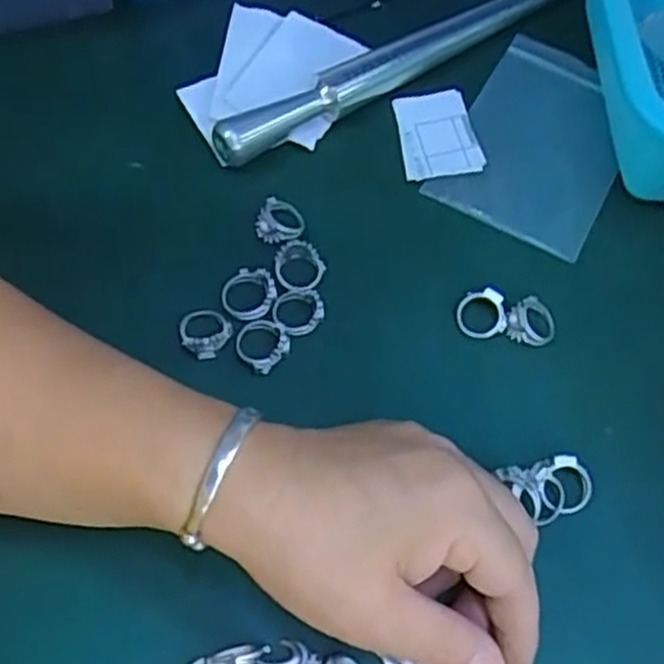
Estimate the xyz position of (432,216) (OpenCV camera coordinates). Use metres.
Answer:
(0.048, -0.055, 0.375)

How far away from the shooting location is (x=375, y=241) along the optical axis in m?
0.37

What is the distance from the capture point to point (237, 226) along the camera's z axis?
364 millimetres

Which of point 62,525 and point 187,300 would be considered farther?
point 187,300

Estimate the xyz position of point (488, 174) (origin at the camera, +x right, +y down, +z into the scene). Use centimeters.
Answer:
(7.5, -7.6, 38.2)

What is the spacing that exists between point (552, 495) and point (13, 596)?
8.11 inches

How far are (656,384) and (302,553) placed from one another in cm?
18.1

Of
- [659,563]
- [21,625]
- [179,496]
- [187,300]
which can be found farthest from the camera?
[187,300]

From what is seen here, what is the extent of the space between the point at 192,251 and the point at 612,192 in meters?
0.20

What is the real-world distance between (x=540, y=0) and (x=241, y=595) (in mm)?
346

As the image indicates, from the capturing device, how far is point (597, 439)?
32.1 centimetres

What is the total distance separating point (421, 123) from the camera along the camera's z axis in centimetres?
39.6

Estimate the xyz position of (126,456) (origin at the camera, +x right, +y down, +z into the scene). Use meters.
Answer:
(-0.066, 0.040, 0.248)

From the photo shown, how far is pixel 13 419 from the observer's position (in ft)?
0.82

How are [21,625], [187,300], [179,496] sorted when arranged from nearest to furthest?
[179,496]
[21,625]
[187,300]

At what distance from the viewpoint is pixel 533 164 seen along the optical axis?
1.274 ft

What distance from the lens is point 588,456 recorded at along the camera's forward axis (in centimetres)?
31.8

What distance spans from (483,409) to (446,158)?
0.13 meters

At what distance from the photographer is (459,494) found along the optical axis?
24.3 centimetres

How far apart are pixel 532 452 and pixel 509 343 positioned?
0.166ft

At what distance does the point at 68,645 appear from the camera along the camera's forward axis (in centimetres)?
27.3

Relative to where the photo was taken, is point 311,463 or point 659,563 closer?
point 311,463

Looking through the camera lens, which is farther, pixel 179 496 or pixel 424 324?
pixel 424 324
